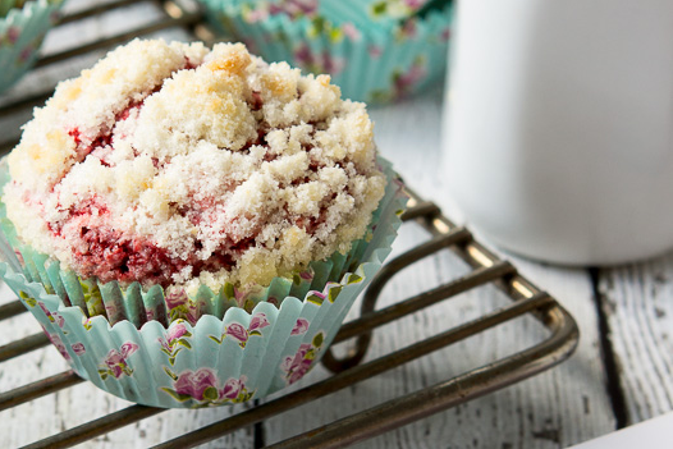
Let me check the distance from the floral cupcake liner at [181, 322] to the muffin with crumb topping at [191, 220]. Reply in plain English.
My estimate is 20 mm.
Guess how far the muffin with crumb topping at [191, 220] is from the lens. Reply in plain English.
352 mm.
